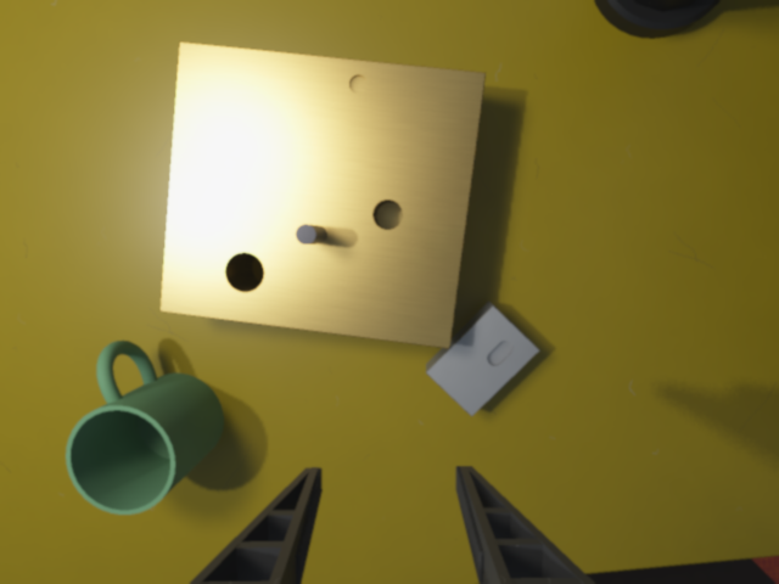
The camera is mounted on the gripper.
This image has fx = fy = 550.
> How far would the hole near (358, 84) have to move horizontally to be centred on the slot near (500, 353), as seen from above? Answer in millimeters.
198
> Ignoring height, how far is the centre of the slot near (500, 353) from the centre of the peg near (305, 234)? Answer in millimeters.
146
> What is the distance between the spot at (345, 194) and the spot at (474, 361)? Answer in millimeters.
145
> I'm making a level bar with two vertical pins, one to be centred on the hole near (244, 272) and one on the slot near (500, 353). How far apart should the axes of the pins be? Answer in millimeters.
179
